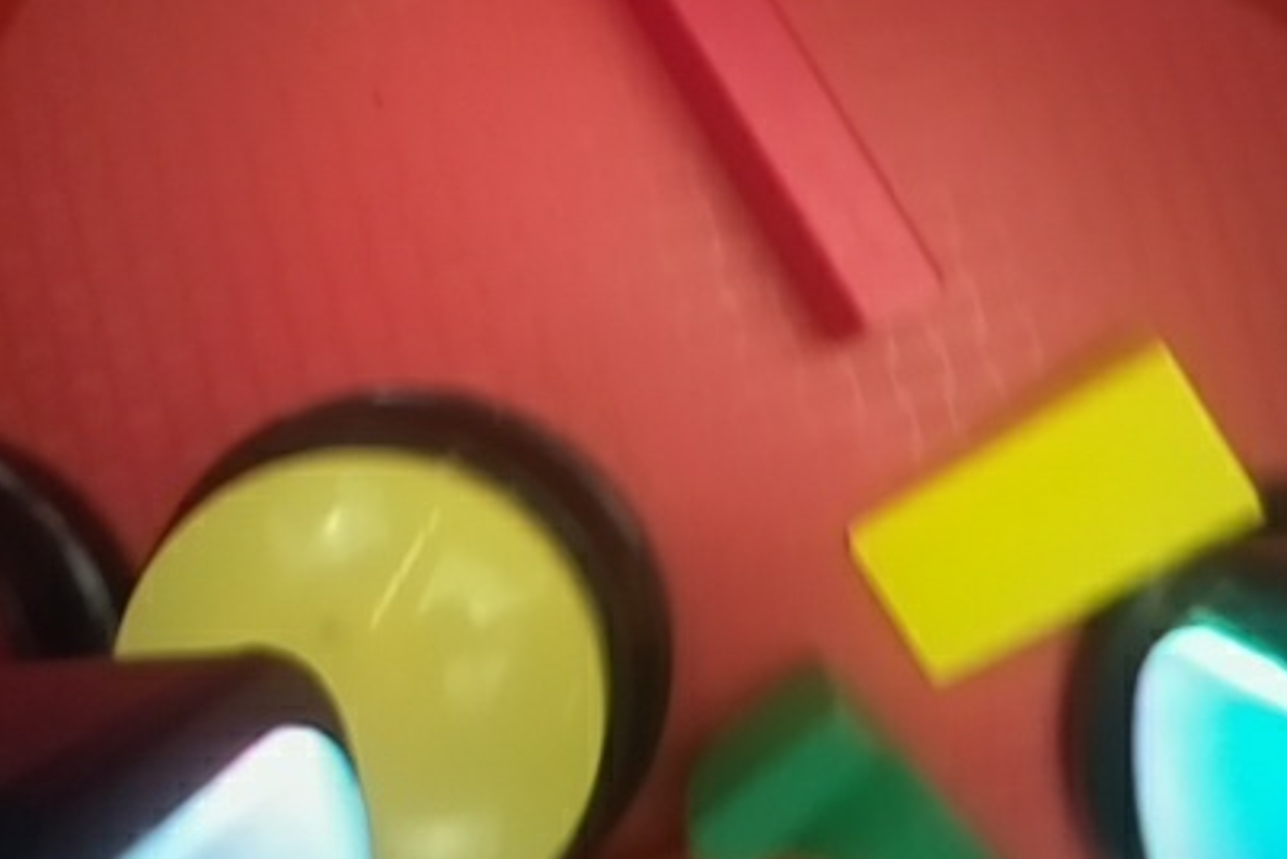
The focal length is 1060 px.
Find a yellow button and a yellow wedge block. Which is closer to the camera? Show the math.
Yellow button: pixel (403, 576), depth ≈ 14.3 cm
Yellow wedge block: pixel (1112, 483), depth ≈ 16.6 cm
Depths: 14.3 < 16.6
Closer: yellow button
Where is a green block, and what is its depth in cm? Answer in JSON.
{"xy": [799, 783], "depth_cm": 14.9}
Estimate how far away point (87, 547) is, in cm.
16.6
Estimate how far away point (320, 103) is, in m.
0.18
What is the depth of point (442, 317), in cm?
17.7
